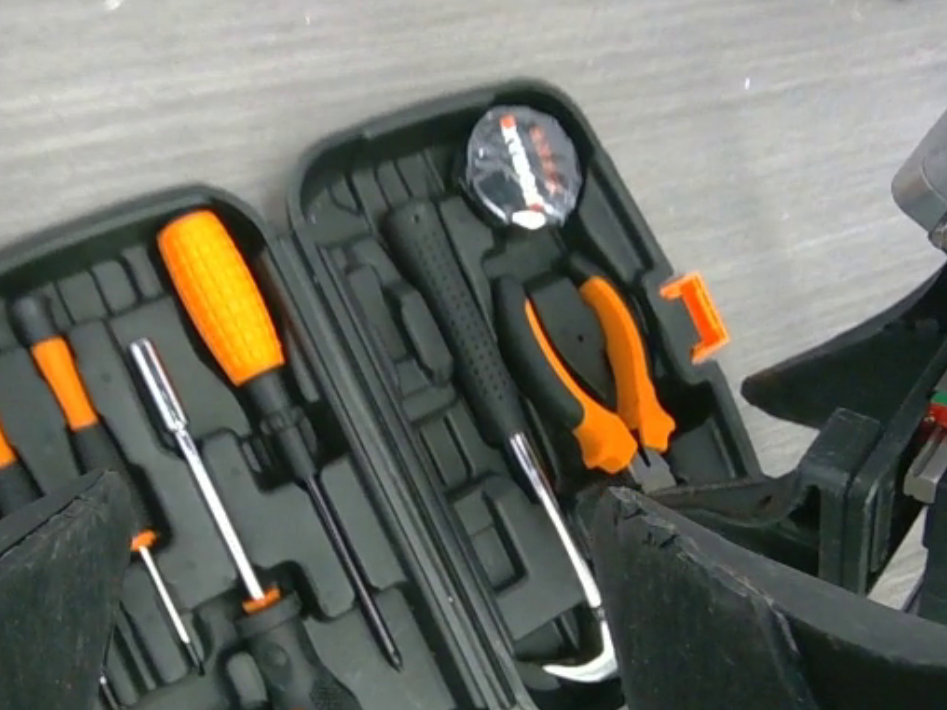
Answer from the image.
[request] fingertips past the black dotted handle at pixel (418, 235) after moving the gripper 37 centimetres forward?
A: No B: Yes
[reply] B
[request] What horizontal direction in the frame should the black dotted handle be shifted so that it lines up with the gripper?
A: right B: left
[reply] B
